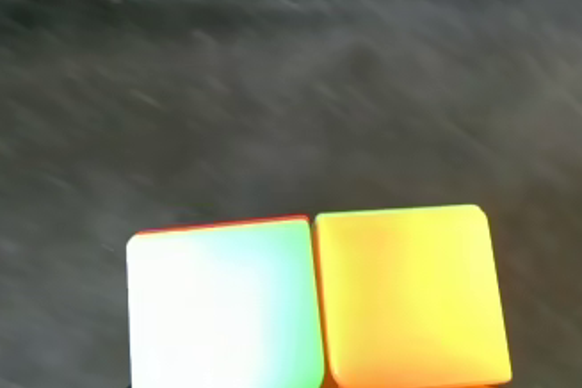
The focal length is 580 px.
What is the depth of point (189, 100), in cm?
19.9
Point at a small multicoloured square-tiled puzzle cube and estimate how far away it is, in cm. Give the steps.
Pixel: (234, 282)
Opposite edges: (132, 368), (509, 368)
Size in pixels = 509 - 132 = 377 px
Real size ≈ 5.2 cm
Distance from the camera = focal length * real size / size in pixels = 580 * 5.2 / 377 = 8.0 cm
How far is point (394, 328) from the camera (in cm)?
8.0
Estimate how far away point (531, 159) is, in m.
0.207
